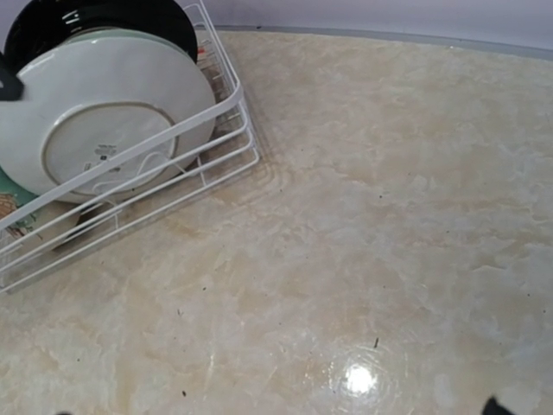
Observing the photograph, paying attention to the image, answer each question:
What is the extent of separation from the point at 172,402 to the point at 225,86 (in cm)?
39.7

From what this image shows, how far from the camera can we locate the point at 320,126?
0.48 metres

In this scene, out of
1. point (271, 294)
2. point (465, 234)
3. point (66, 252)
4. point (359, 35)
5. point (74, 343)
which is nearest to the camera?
point (465, 234)

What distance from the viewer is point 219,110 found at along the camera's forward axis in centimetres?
36.9

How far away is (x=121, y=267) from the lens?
456 millimetres

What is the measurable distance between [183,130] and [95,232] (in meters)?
0.21

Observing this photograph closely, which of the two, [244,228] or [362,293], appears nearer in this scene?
[362,293]

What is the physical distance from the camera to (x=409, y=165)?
409 millimetres

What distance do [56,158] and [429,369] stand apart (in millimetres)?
356

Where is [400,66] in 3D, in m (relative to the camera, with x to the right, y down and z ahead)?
(0.150, -0.165, 0.491)

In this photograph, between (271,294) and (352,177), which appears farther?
(352,177)

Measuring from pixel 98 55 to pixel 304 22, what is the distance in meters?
0.38

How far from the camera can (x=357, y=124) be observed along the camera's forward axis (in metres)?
0.46

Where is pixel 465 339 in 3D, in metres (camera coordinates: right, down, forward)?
(0.144, 0.098, 0.305)

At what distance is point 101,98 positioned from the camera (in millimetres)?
342

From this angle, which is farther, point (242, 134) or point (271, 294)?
point (242, 134)

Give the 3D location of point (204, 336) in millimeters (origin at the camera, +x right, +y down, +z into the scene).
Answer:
(-60, 114, 377)

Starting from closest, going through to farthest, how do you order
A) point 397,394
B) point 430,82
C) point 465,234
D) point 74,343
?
1. point 397,394
2. point 465,234
3. point 74,343
4. point 430,82

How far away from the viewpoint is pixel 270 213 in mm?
432

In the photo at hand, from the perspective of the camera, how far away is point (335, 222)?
1.314ft

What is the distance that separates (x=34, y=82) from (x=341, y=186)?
11.26 inches

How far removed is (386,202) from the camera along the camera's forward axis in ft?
1.29

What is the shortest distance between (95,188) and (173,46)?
0.527 feet
